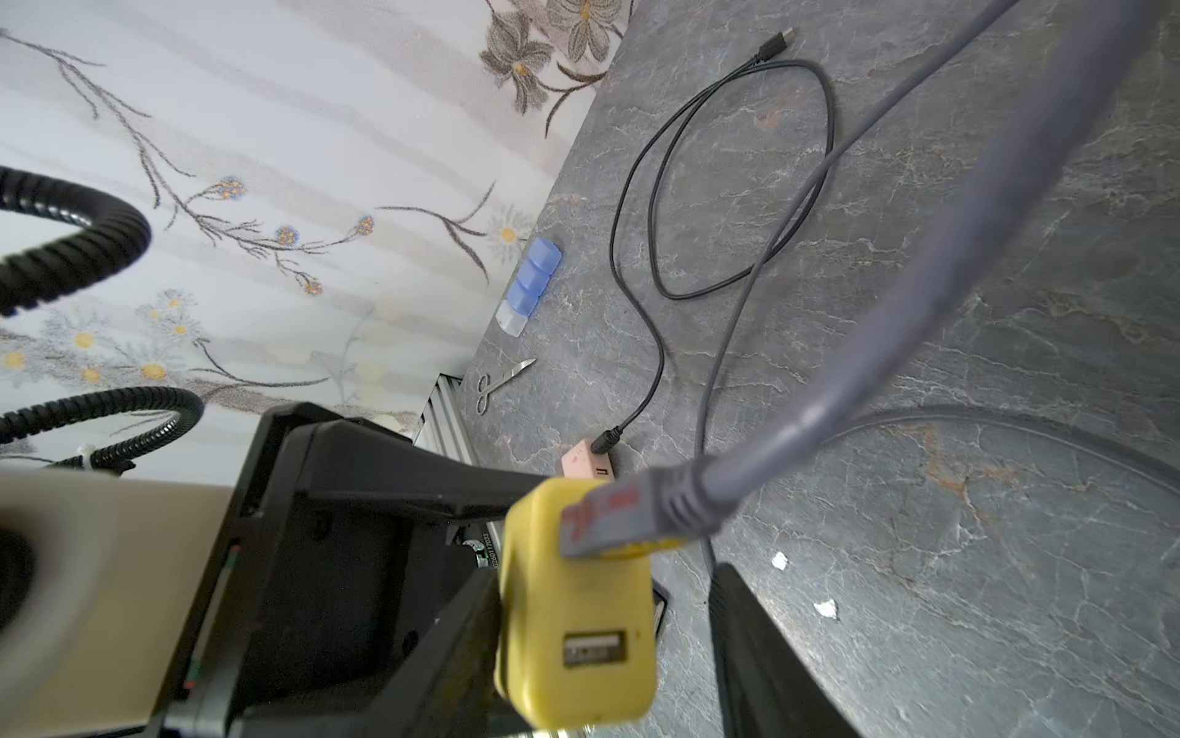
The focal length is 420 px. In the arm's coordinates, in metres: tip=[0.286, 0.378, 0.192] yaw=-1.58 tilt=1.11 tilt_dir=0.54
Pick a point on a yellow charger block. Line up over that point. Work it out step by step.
Yellow charger block: pixel (575, 659)
Going straight down, the gripper lands at: (601, 595)
Error right in the picture: about 0.002 m
Error up in the picture: about -0.010 m
Picture right, in the arm's axes = (cos(yaw), sin(yaw)) = (cos(-1.58), sin(-1.58)) = (-0.009, -1.000)
Picture up, in the arm's axes = (-sin(yaw), cos(yaw)) = (1.000, -0.009)
Move = error right * picture right + error up * picture up = 0.002 * (-0.009, -1.000) + (-0.010) * (1.000, -0.009) = (-0.010, -0.002) m
Goal = tip + move = (0.286, 0.378) + (-0.010, -0.002) = (0.276, 0.376) m
Distance to move = sqrt((-0.010)^2 + (-0.002)^2) = 0.010 m
Lined up before moving (within 0.02 m)? 0.010 < 0.02, so yes
